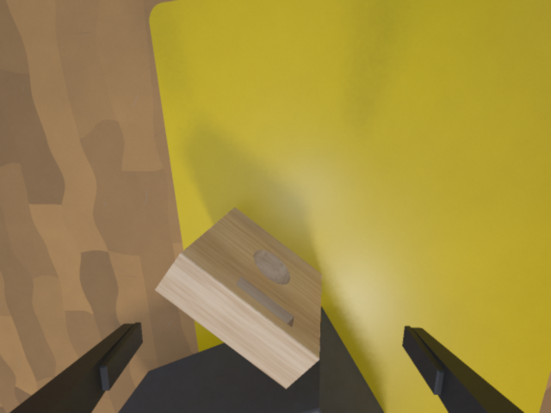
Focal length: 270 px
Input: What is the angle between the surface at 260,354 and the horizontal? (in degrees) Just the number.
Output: 0
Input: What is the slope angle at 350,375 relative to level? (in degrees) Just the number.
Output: 90
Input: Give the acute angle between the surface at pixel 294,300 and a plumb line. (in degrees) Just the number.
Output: 0
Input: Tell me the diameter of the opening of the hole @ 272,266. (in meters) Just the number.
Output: 0.030
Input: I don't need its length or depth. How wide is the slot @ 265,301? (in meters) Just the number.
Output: 0.009
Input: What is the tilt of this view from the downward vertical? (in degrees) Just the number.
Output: 19
